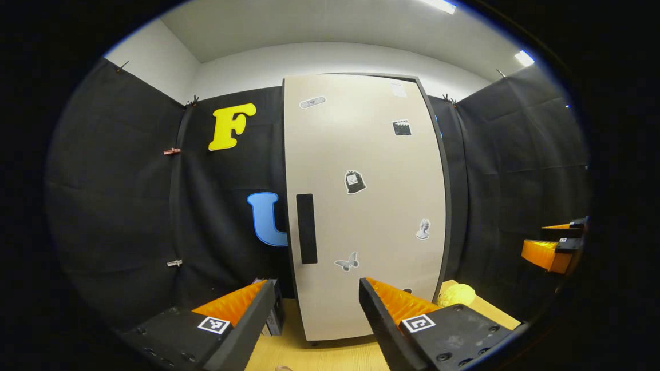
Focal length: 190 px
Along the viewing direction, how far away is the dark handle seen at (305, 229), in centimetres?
37.9 cm.

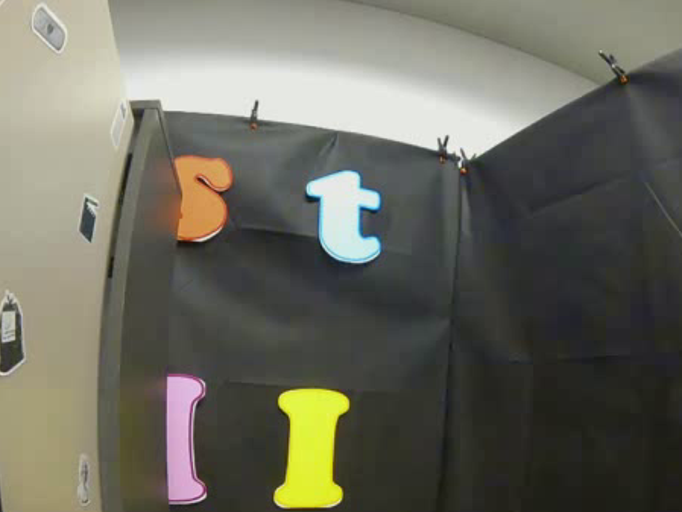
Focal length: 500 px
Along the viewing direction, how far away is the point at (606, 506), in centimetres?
62.0 cm.

